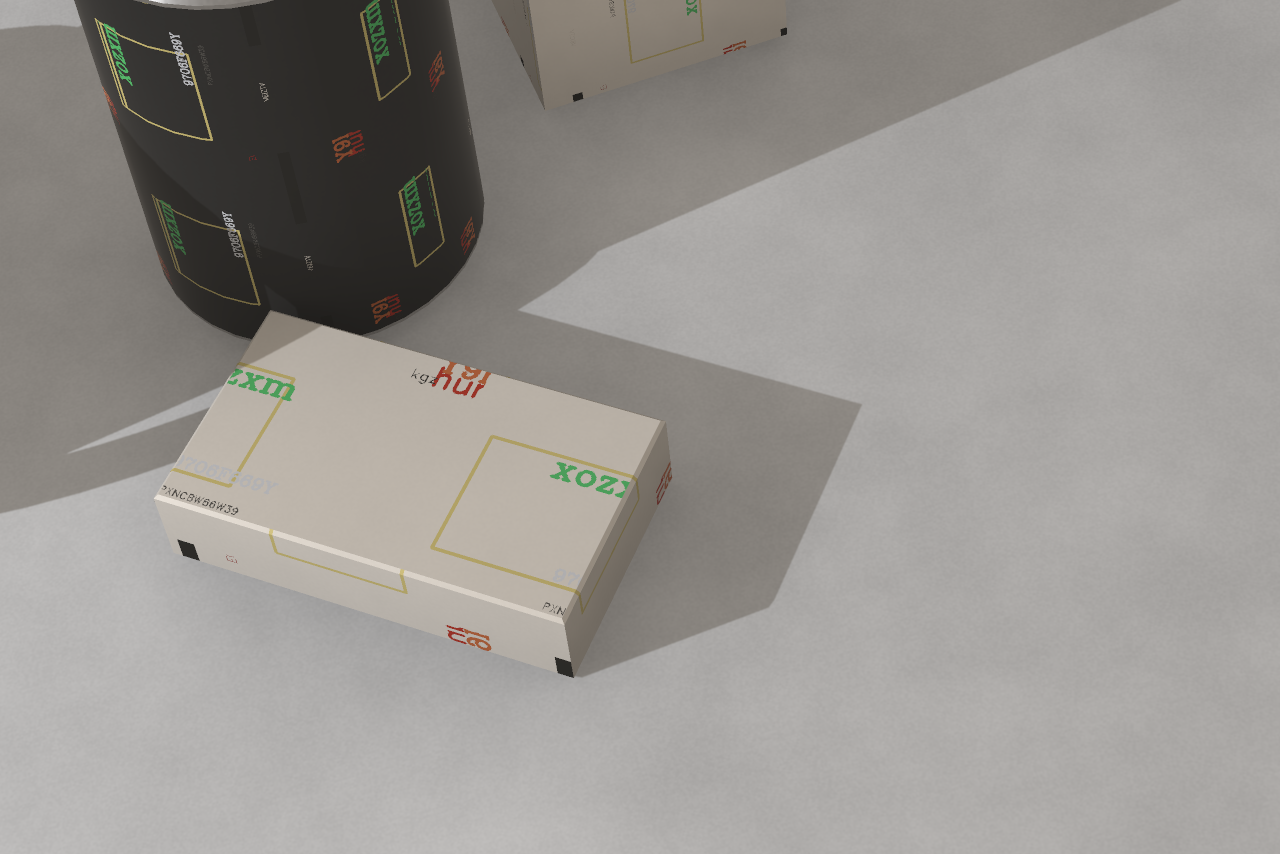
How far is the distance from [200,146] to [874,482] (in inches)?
6.03

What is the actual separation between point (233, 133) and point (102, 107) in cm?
11.9

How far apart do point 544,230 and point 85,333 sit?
104 millimetres

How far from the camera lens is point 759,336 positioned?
0.593 meters

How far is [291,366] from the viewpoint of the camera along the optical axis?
0.570m

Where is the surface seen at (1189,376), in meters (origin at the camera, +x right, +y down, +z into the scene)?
(0.116, -0.011, 0.577)

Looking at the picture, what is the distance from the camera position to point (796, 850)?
517 mm

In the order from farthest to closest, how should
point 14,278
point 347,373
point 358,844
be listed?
1. point 14,278
2. point 347,373
3. point 358,844

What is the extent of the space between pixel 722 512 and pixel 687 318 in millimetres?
53

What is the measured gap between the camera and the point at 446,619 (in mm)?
544

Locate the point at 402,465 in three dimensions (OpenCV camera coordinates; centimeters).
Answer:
(-4.8, 0.8, 55.3)

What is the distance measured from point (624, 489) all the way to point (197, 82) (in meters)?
0.115

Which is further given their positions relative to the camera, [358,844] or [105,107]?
[105,107]

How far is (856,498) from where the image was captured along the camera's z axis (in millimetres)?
565

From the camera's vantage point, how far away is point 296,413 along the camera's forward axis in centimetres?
56.3

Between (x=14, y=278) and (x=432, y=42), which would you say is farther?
(x=14, y=278)

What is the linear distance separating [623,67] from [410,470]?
0.131m

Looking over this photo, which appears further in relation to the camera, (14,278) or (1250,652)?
(14,278)

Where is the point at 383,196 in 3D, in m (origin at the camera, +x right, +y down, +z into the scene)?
(-0.053, -0.048, 0.567)

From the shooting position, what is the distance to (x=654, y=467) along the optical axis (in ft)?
1.826

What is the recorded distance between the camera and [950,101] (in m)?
0.630

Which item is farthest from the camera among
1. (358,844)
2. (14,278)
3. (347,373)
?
(14,278)

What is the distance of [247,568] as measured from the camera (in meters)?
0.561
